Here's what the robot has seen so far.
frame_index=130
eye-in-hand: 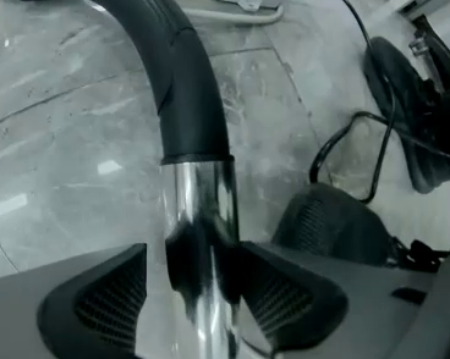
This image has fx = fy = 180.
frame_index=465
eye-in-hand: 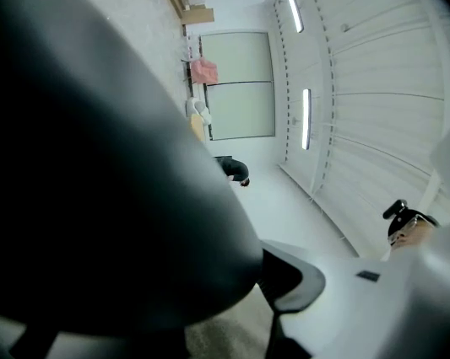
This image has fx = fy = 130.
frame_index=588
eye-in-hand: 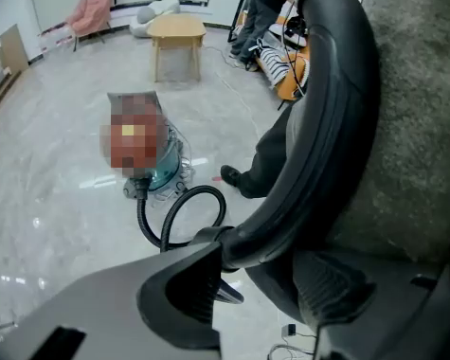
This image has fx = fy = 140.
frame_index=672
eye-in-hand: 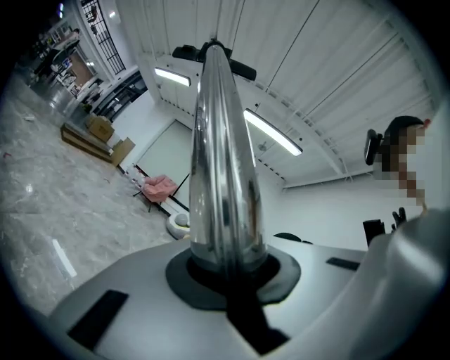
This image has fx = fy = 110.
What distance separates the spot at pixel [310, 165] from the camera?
203.3 cm

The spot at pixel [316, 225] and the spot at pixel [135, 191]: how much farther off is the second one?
84.1 cm

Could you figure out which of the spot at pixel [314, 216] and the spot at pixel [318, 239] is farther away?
the spot at pixel [314, 216]

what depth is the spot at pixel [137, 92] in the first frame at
10.6 cm

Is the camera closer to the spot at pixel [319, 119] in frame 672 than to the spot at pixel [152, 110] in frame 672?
yes

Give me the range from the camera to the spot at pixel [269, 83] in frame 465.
332.9 cm

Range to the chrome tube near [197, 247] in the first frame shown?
7.3 cm

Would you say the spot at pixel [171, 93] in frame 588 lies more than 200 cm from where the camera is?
no

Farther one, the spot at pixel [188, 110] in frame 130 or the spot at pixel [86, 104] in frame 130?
the spot at pixel [86, 104] in frame 130

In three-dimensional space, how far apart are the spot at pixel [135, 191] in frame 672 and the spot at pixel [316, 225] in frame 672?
414.9 cm

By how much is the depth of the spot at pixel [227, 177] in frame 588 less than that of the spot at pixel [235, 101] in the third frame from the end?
271.5 cm

